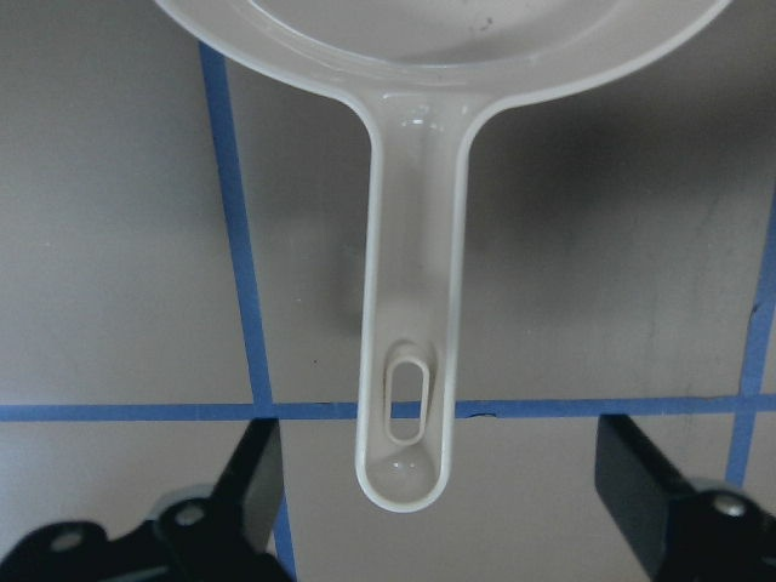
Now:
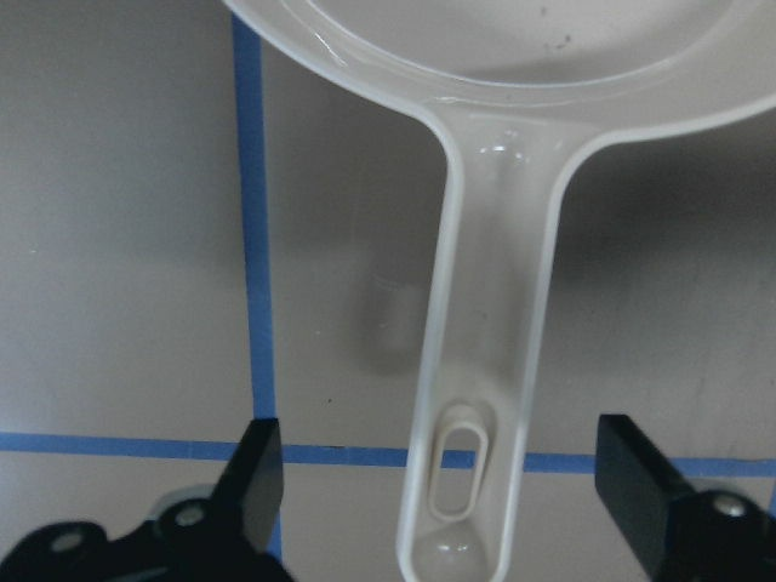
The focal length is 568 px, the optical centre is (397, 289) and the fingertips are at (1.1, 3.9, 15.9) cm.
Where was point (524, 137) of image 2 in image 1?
[435, 109]
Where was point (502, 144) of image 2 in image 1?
[420, 118]
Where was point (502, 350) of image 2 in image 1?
[435, 294]
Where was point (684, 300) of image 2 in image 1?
[627, 250]
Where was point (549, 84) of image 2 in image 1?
[476, 62]
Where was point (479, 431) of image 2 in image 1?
[421, 364]
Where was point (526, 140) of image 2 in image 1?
[437, 111]
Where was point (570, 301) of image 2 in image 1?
[521, 258]
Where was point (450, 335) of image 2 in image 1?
[388, 286]
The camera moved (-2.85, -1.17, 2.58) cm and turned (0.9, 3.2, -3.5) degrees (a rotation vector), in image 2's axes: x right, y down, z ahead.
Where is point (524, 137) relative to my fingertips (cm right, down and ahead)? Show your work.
Same point in image 1: (435, 109)
Lens distortion: small
Without the rotation = (435, 109) rotated by (-0.9, -3.2, 3.5) degrees = (414, 121)
Shift in x = 414 - 524 = -110 px
Pixels from centre = 414 - 397 = 17 px
Depth = (focal length · move right - pixels from centre · move ahead) / shift = (568 · (-2.85) - 17 · 2.58) / (-110) = (-1618.8 - 43.86) / (-110) = -1662.66 / (-110) = 15.1 cm
Right of the camera = (x - centre x) · depth / focal length = (524 - 397) · 15.1 / 568 = 3.4 cm
Down from the camera = (y - centre y) · depth / focal length = (137 - 289) · 15.1 / 568 = -4.0 cm
Offset = (right, down, depth) - fingertips = (3.4, -4.0, 15.1) - (1.1, 3.9, 15.9) = (2.3, -7.9, -0.8) cm
Between the fingers? no
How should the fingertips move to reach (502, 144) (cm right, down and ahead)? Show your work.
Same point in image 1: (420, 118)
Lens distortion: small
Without the rotation = (420, 118) rotated by (-0.9, -3.2, 3.5) degrees = (398, 129)
Shift in x = 398 - 502 = -104 px
Pixels from centre = 398 - 397 = 1 px
Depth = (focal length · move right - pixels from centre · move ahead) / shift = (568 · (-2.85) - 1 · 2.58) / (-104) = (-1618.8 - 2.58) / (-104) = -1621.38 / (-104) = 15.6 cm
Right of the camera = (x - centre x) · depth / focal length = (502 - 397) · 15.6 / 568 = 2.9 cm
Down from the camera = (y - centre y) · depth / focal length = (144 - 289) · 15.6 / 568 = -4.0 cm
Offset = (right, down, depth) - fingertips = (2.9, -4.0, 15.6) - (1.1, 3.9, 15.9) = (1.8, -7.9, -0.3) cm
Between the fingers? no
